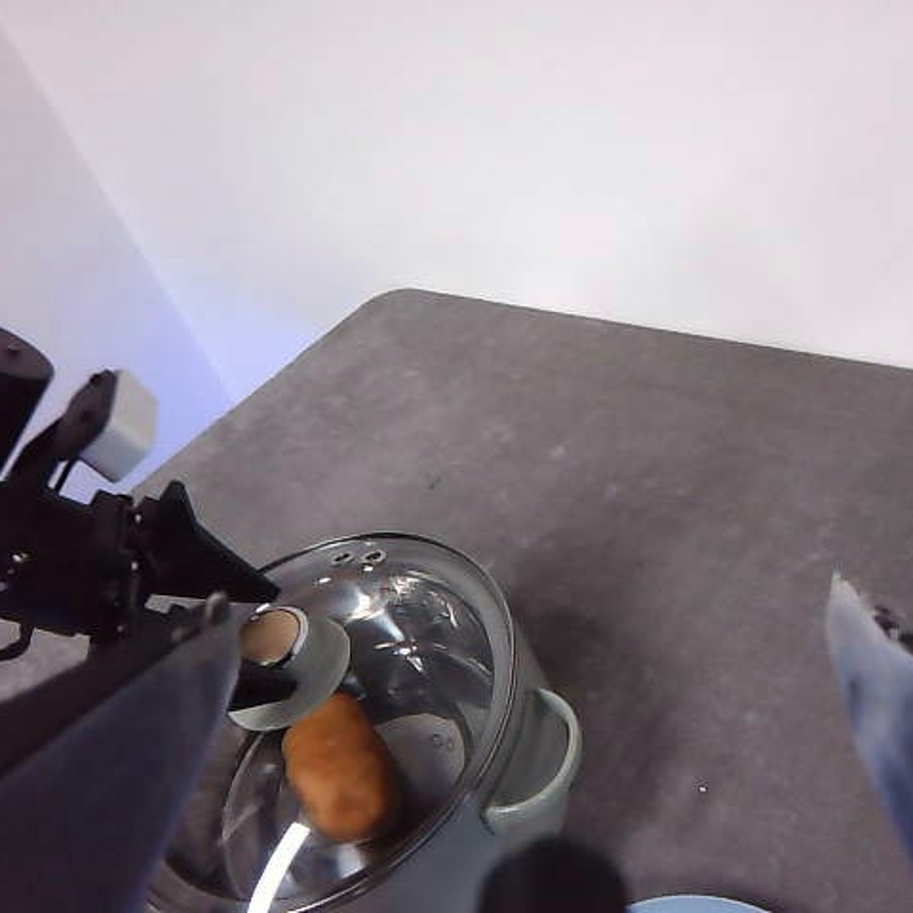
gripper advance needed to reach the lid located at (425, 622) - 356 mm.
end effector centering move for the lid located at (425, 622) - Left by 72 mm, down by 227 mm.
forward distance from fingertips along the approach axis to the orange-brown potato located at (341, 769) - 260 mm.
Gripper-view vertical move to the orange-brown potato located at (341, 769) - Down.
